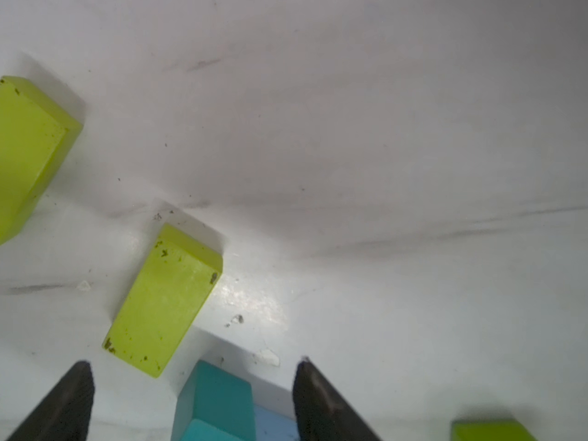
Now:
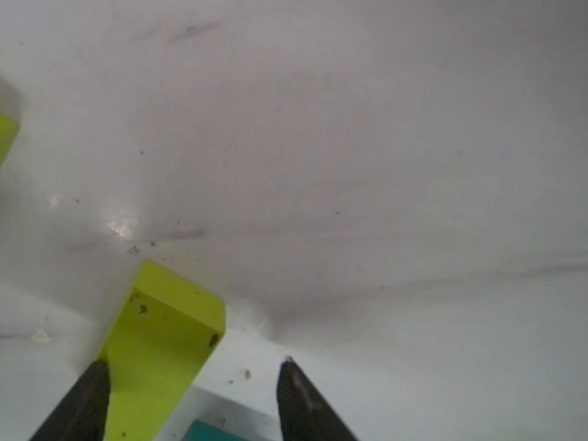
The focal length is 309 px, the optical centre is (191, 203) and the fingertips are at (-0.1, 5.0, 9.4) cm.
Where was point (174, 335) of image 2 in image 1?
[185, 275]
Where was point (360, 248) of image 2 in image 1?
[320, 215]
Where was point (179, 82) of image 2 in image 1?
[193, 97]
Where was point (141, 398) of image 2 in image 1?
[159, 327]
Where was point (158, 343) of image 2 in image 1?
[173, 281]
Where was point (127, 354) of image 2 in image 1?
[150, 290]
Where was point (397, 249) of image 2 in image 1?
[346, 216]
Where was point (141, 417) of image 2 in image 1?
[159, 342]
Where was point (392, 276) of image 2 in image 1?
[345, 237]
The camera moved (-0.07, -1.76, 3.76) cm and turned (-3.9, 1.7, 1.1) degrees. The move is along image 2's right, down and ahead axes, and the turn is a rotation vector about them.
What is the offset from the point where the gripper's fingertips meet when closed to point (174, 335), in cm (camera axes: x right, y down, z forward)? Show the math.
In image 1: (185, 275)
Lens distortion: small
With the camera's turn undone = (185, 275) rotated by (3.9, -1.7, -1.1) degrees = (177, 253)
Shift in y = 253 - 335 = -82 px
Pixels from centre = 253 - 203 = 50 px
Depth = (focal length * move down - pixels from centre * move ahead) / shift = (309 * (-1.76) - 50 * 3.76) / (-82) = (-543.84 - 188) / (-82) = -731.84 / (-82) = 8.9 cm
Right of the camera ~ -0.5 cm
Down from the camera ~ 3.6 cm
From the fingertips = (right, down, depth) - fingertips = (-0.5, 3.6, 8.9) - (-0.1, 5.0, 9.4) = (-0.4, -1.4, -0.5) cm
Between the fingers? maybe
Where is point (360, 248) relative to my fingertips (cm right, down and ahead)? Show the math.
In image 1: (320, 215)
Lens distortion: small
With the camera's turn undone = (320, 215) rotated by (3.9, -1.7, -1.1) degrees = (309, 192)
Shift in y = 192 - 248 = -56 px
Pixels from centre = 192 - 203 = -11 px
Depth = (focal length * move down - pixels from centre * move ahead) / shift = (309 * (-1.76) - (-11) * 3.76) / (-56) = (-543.84 - (-41.36)) / (-56) = -502.48 / (-56) = 9.0 cm
Right of the camera = (x - centre x) * depth / focal length = (360 - 191) * 9.0 / 309 = 4.9 cm
Down from the camera = (y - centre y) * depth / focal length = (248 - 203) * 9.0 / 309 = 1.3 cm
From the fingertips = (right, down, depth) - fingertips = (4.9, 1.3, 9.0) - (-0.1, 5.0, 9.4) = (5.0, -3.7, -0.4) cm
Between the fingers? no
